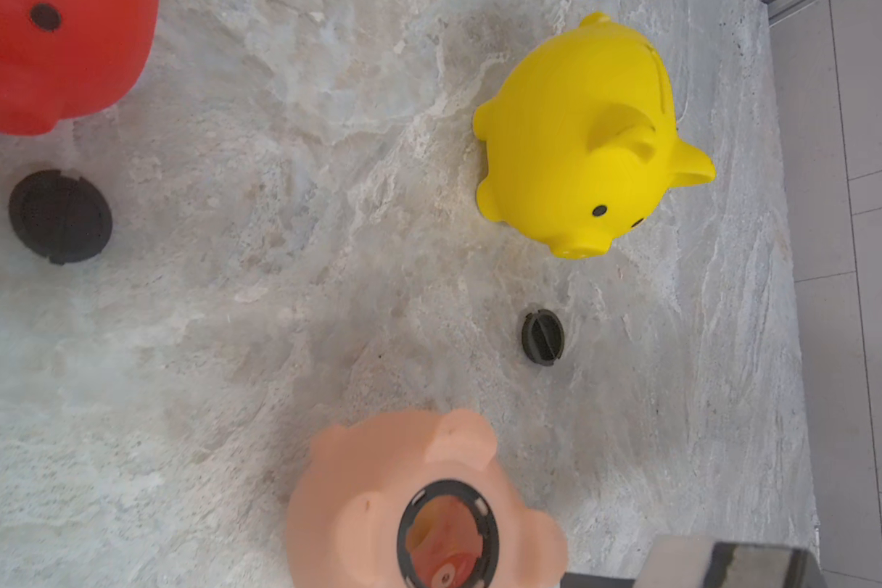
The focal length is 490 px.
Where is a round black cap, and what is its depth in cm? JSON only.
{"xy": [62, 218], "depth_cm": 19.7}
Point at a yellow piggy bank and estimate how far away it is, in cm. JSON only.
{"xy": [589, 154], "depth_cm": 24.8}
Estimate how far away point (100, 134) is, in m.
0.208
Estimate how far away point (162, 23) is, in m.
0.222
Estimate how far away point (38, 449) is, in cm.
19.1
